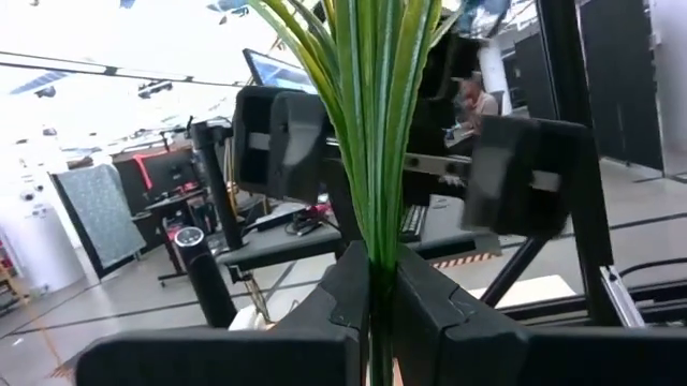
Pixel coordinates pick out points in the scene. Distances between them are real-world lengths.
[request] Point column 10, row 179 and point column 429, row 173: distance?
[reply] Estimated: 611 cm.
[request] Quick one: how much further out is point column 10, row 179 than point column 77, row 31?
[reply] by 130 cm
[request] Camera distance of point column 613, row 75?
[reply] It's 337 cm away.
[request] Need to know the nearer one: point column 107, row 101 or point column 207, row 261.
[reply] Point column 207, row 261 sits closer.
